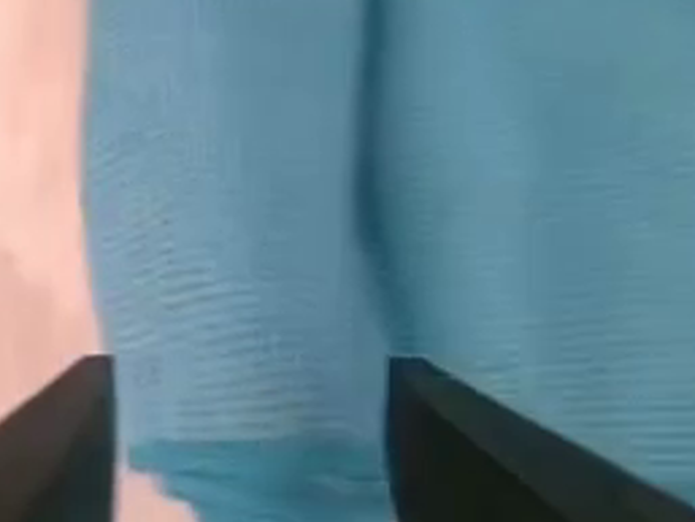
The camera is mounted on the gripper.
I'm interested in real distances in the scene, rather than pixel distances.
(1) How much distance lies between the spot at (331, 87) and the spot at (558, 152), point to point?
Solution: 3.8 centimeters.
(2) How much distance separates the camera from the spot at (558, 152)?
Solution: 15.1 centimeters.
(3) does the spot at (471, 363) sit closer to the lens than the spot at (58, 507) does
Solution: No.
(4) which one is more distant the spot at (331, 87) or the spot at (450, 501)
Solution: The spot at (331, 87).
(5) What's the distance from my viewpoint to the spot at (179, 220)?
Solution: 14.1 centimeters.
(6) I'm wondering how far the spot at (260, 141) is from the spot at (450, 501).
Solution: 7.1 centimeters.
